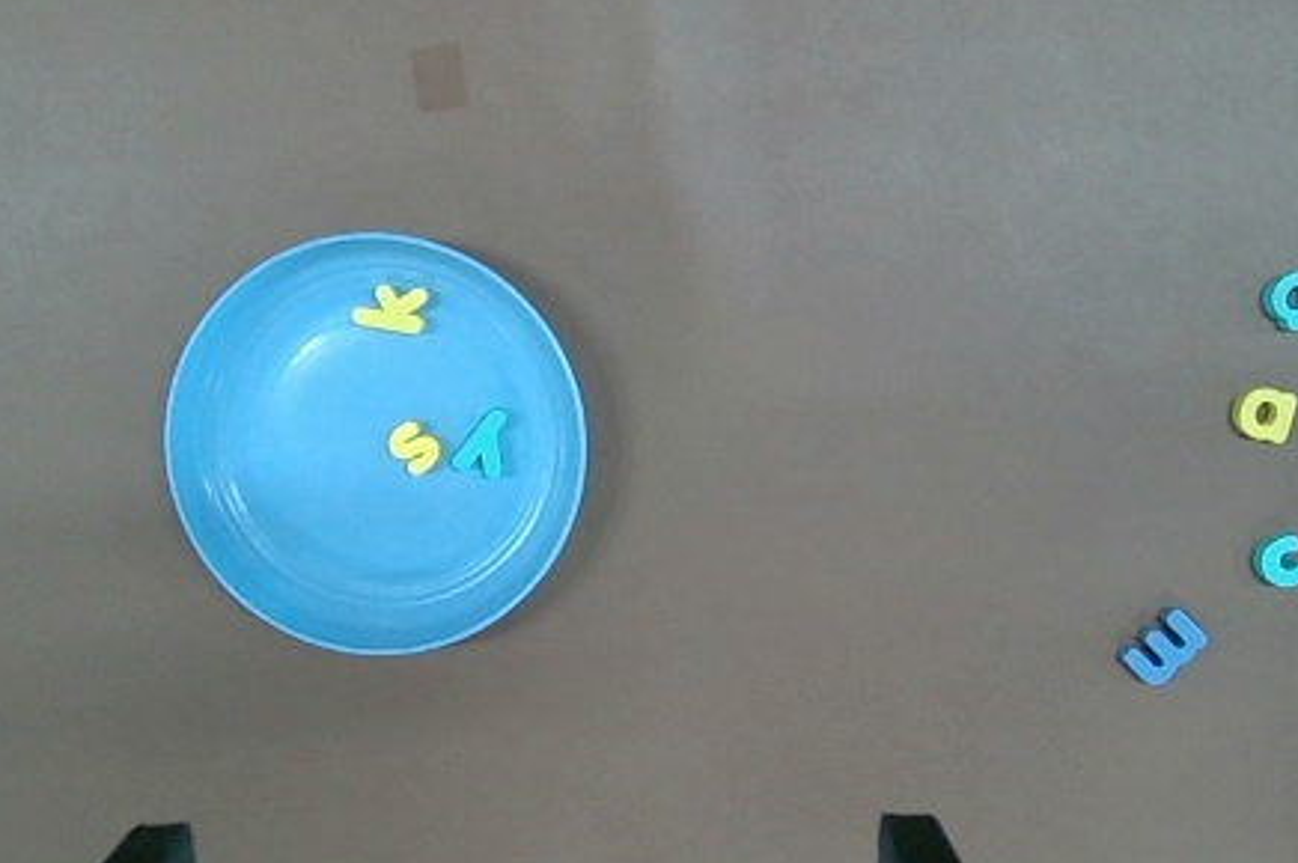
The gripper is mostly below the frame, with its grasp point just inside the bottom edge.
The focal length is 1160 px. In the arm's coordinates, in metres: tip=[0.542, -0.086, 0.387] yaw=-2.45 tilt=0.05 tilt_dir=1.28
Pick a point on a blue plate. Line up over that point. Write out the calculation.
Blue plate: pixel (373, 557)
Where the gripper would land: (630, 439)
Gap right in the picture: about -0.126 m
Gap up in the picture: about -0.055 m
Picture right, in the arm's axes = (cos(yaw), sin(yaw)) = (cos(-2.45), sin(-2.45)) = (-0.770, -0.638)
Picture up, in the arm's axes = (-sin(yaw), cos(yaw)) = (0.638, -0.770)
Move = gap right * picture right + gap up * picture up = -0.126 * (-0.770, -0.638) + (-0.055) * (0.638, -0.770) = (0.062, 0.123) m
Goal = tip + move = (0.542, -0.086) + (0.062, 0.123) = (0.604, 0.037) m
Length of the move = sqrt(0.062^2 + 0.123^2) = 0.138 m
Already lined up (within 0.02 m)? 0.138 >= 0.02, so no
